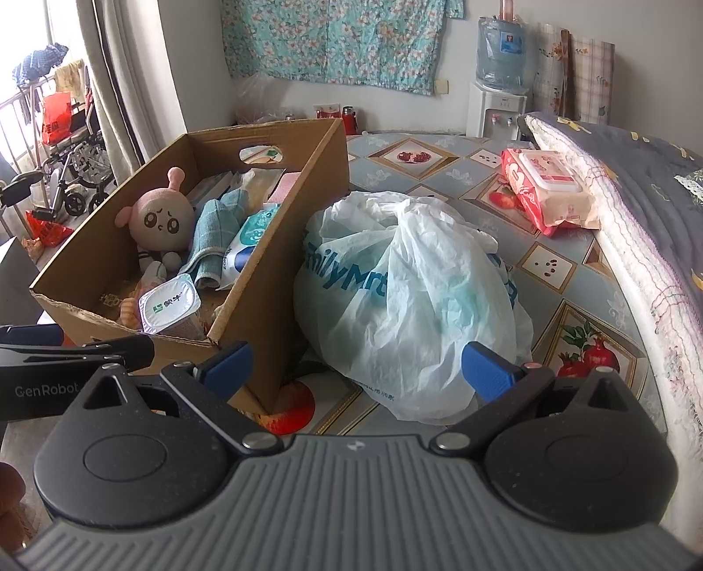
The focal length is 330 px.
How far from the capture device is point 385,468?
0.164ft

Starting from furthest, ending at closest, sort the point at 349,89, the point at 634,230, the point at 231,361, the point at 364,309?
the point at 349,89
the point at 634,230
the point at 364,309
the point at 231,361

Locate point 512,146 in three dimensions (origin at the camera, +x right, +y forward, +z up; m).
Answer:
(0.325, 0.609, 0.264)

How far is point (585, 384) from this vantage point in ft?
0.236

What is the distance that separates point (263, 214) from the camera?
387 mm

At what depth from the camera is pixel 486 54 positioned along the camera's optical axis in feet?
4.245

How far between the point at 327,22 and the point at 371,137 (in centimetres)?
134.4

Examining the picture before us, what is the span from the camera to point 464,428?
6.1 cm

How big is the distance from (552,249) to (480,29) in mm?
1498

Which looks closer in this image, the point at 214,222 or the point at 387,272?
the point at 387,272

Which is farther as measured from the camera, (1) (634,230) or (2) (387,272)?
(1) (634,230)

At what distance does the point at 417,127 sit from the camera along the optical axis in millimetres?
1843

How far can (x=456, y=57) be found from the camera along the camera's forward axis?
1489 mm

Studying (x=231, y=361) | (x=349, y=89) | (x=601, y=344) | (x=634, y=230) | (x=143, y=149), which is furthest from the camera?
(x=349, y=89)

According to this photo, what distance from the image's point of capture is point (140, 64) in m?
1.126

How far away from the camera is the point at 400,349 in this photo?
21.6cm

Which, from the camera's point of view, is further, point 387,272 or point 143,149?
point 143,149

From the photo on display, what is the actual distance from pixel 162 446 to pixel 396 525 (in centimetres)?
4.5

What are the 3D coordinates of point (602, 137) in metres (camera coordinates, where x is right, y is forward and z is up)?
(0.536, 0.535, 0.296)

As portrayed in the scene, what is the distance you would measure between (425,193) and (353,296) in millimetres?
306

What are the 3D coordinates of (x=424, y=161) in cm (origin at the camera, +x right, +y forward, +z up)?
(12.0, 57.5, 20.2)

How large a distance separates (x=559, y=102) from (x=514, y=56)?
38.8 centimetres

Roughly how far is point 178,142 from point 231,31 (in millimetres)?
1650
